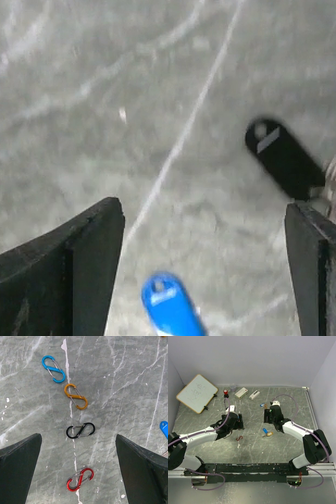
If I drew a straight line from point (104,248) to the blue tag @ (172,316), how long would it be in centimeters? Roughly 11.3 cm
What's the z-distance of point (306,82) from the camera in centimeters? Roughly 20.5 cm
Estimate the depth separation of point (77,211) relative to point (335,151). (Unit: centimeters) Roughly 3.2 cm
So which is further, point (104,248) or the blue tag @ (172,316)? The blue tag @ (172,316)
